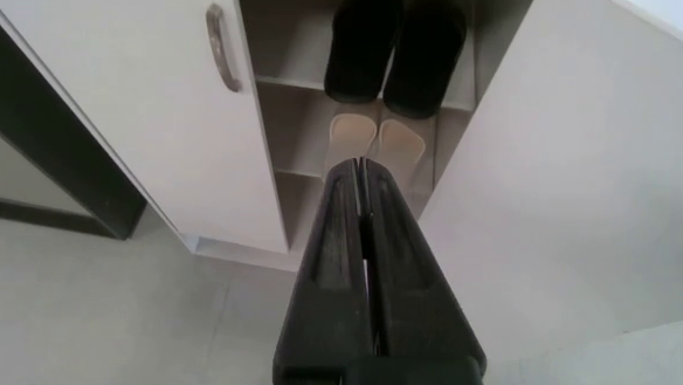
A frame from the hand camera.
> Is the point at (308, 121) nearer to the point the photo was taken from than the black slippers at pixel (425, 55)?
no
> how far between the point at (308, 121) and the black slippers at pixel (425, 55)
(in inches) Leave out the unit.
9.5
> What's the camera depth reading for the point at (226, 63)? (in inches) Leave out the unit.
16.6
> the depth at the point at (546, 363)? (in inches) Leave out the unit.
35.5
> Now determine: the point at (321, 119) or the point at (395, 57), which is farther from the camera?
point at (321, 119)
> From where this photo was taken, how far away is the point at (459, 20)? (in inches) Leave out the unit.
21.1
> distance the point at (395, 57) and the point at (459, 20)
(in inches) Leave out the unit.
4.1
